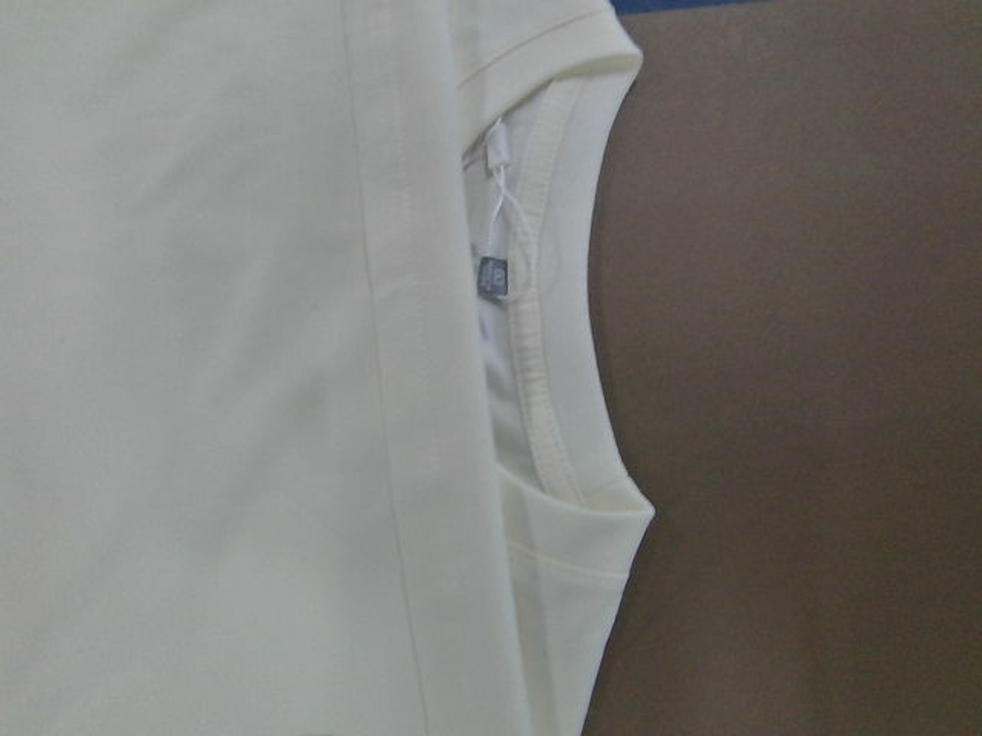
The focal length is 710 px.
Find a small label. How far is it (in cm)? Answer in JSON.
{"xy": [493, 272], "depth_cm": 25.3}
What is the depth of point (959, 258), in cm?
24.0
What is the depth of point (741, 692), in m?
0.230
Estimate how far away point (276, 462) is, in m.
0.252
